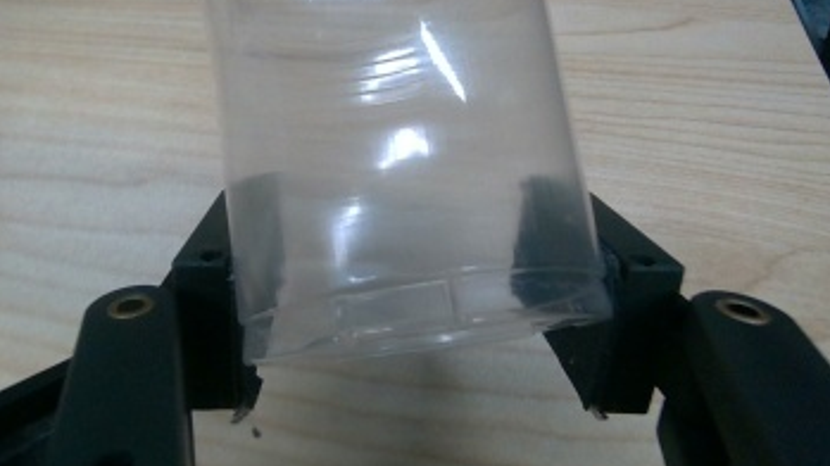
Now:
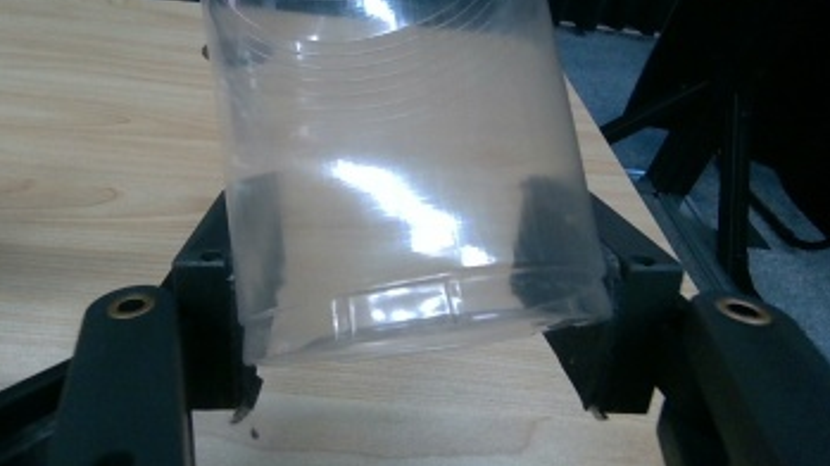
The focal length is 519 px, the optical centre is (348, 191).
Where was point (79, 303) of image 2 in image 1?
[55, 92]
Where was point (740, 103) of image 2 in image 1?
out of view
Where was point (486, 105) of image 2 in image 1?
moved
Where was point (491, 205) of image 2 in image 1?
moved
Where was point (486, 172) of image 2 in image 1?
moved
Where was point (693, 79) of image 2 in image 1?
out of view
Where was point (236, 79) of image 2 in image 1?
moved
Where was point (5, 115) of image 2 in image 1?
out of view
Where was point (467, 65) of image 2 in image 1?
moved
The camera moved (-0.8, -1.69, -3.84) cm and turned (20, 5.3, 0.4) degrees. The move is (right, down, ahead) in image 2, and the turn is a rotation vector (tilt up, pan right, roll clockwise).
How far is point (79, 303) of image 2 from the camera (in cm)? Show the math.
Match in image 1: (55, 92)
Lens distortion: small
Corrected for the turn = (55, 92) rotated by (-20, -5.3, -0.4) degrees = (-11, 277)
Shift in x = -11 - 79 = -90 px
Pixels from centre = -11 - 348 = -359 px
Depth = (focal length * move right - pixels from centre * move ahead) / shift = (519 * (-0.8) - (-359) * (-3.84)) / (-90) = (-415.2 - 1378.56) / (-90) = -1793.76 / (-90) = 19.9 cm
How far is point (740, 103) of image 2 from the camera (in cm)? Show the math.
Match in image 1: out of view, so can't triangulate
Depth by eye: about 112.0 cm
